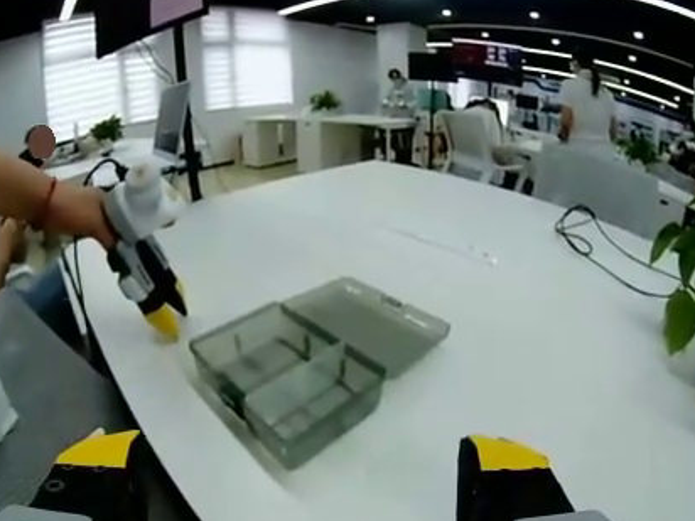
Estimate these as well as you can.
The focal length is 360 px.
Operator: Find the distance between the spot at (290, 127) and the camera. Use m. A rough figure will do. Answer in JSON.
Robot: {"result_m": 4.94}
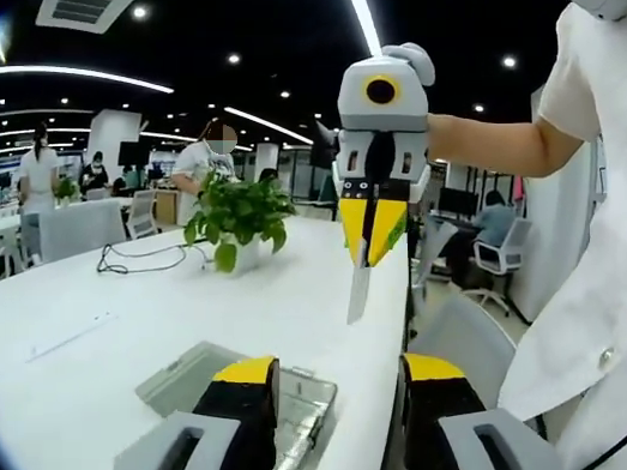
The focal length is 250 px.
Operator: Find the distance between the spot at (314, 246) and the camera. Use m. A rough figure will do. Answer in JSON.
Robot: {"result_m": 1.16}
